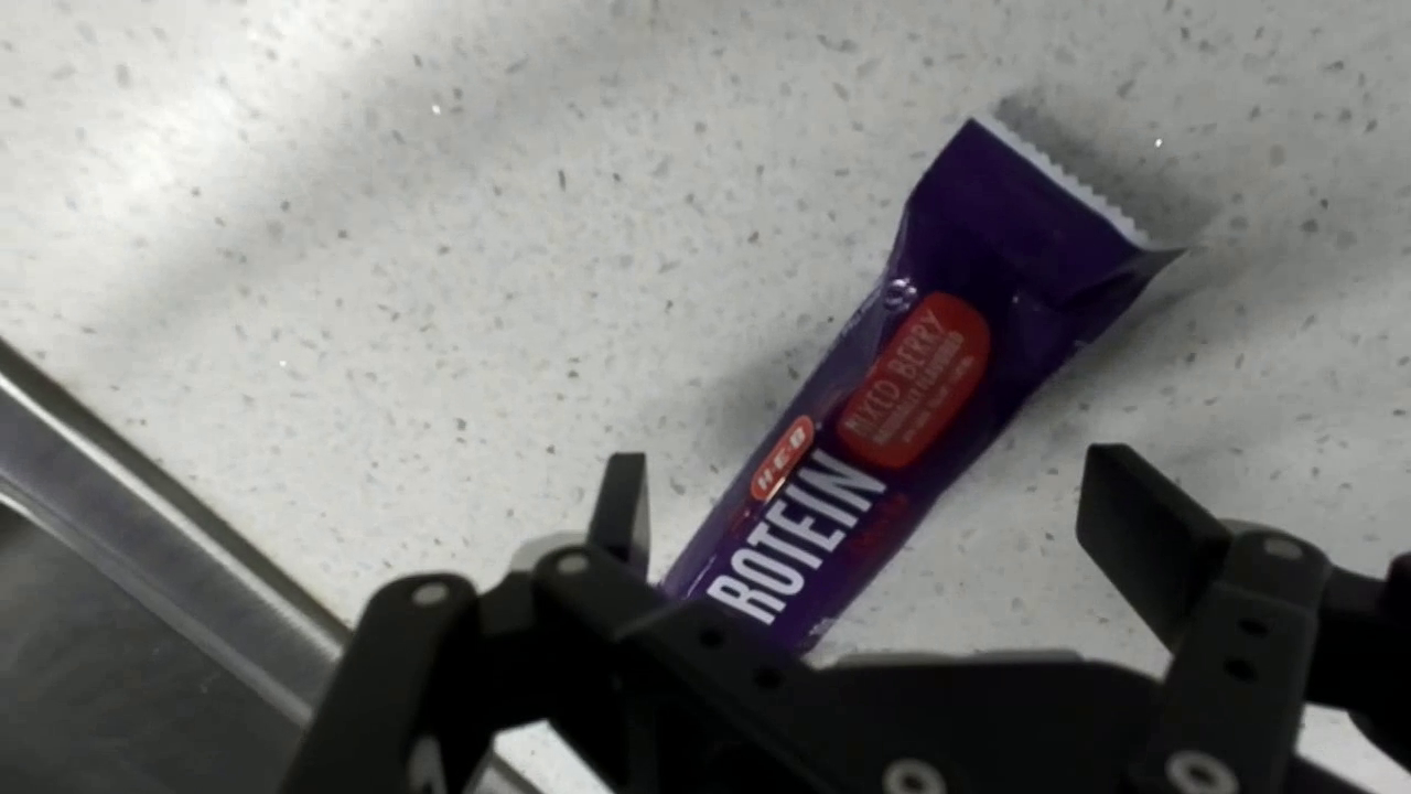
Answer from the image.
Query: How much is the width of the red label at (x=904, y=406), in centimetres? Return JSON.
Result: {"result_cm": 1.9}
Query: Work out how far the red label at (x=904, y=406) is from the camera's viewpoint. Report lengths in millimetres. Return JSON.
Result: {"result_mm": 155}
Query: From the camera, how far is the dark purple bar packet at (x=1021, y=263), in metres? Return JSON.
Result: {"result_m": 0.144}
